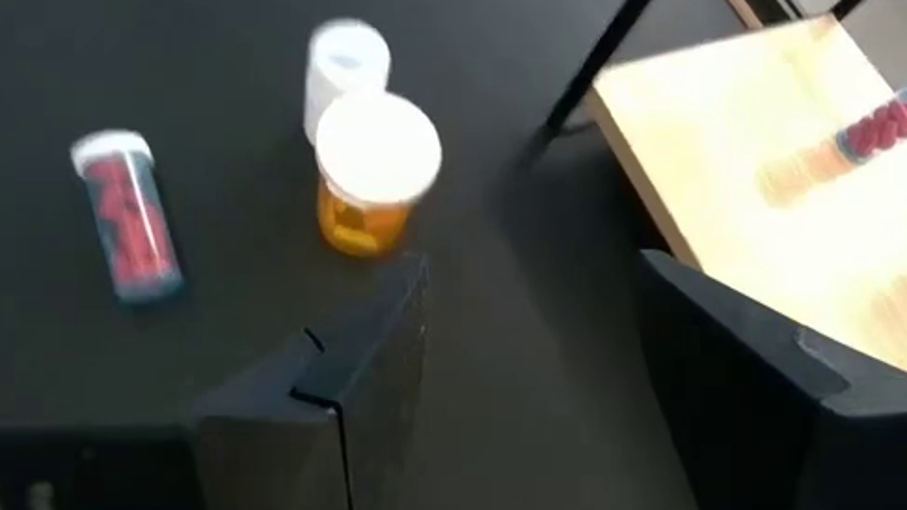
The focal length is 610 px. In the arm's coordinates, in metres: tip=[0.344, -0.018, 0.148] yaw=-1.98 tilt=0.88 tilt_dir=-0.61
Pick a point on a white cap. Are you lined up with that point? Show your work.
White cap: at (377, 146)
Spot straight below the gripper: (422, 411)
Error right in the image ≈ -0.031 m
Error up in the image ≈ 0.080 m
Image right, in the arm's axes = (cos(yaw), sin(yaw)) = (cos(-1.98), sin(-1.98)) = (-0.398, -0.917)
Image up, in the arm's axes = (-sin(yaw), cos(yaw)) = (0.917, -0.398)
Move = error right · image right + error up · image up = -0.031 · (-0.398, -0.917) + 0.080 · (0.917, -0.398) = (0.086, -0.003) m
Goal = tip + move = (0.344, -0.018) + (0.086, -0.003) = (0.430, -0.021) m
Distance to move = √(0.086² + (-0.003)²) = 0.086 m
Lined up (within 0.02 m)? 0.086 ≥ 0.02, so no
